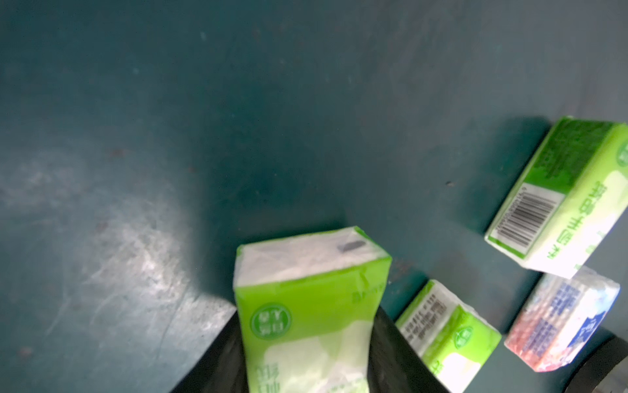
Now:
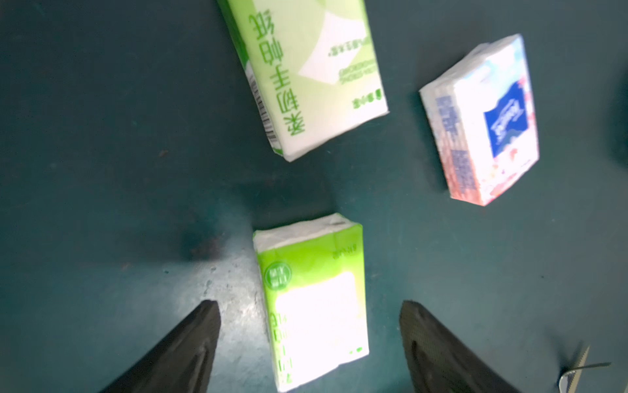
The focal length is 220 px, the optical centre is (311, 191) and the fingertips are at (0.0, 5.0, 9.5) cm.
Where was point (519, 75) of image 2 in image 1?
[606, 309]
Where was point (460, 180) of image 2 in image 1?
[529, 341]
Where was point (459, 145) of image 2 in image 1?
[554, 322]
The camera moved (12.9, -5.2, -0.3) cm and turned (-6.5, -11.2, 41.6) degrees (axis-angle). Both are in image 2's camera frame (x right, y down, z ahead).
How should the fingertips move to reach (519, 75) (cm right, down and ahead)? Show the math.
Match in image 1: (606, 309)
Lens distortion: small
Corrected for the turn = (606, 309) rotated by (6.5, 11.2, -41.6) degrees = (772, -9)
Disparity in x = 772 − 519 = 253 px
Pixels from centre = 772 − 311 = 461 px
Depth = (focal length × move right − pixels from centre × move ahead) ÷ disparity = (220 × 12.9 − 461 × (-0.3)) ÷ 253 = (2838 − (-138.3)) ÷ 253 = 2976.3 ÷ 253 = 11.8 cm
Right of the camera ≈ 11.2 cm
Down from the camera ≈ -5.8 cm
Offset = (right, down, depth) − fingertips = (11.2, -5.8, 11.8) − (0.0, 5.0, 9.5) = (11.2, -10.8, 2.3) cm
Between the fingers? no
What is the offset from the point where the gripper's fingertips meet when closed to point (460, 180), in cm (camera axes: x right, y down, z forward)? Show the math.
Match in image 1: (529, 341)
Lens distortion: small
Corrected for the turn = (529, 341) rotated by (6.5, 11.2, -41.6) degrees = (680, 105)
Disparity in x = 680 − 460 = 220 px
Pixels from centre = 680 − 311 = 369 px
Depth = (focal length × move right − pixels from centre × move ahead) ÷ disparity = (220 × 12.9 − 369 × (-0.3)) ÷ 220 = (2838 − (-110.7)) ÷ 220 = 2948.7 ÷ 220 = 13.4 cm
Right of the camera = (x − centre x) × depth ÷ focal length = (460 − 311) × 13.4 ÷ 220 = 9.1 cm
Down from the camera = (y − centre y) × depth ÷ focal length = (180 − 191) × 13.4 ÷ 220 = -0.7 cm
Offset = (right, down, depth) − fingertips = (9.1, -0.7, 13.4) − (0.0, 5.0, 9.5) = (9.1, -5.7, 3.9) cm
Between the fingers? no
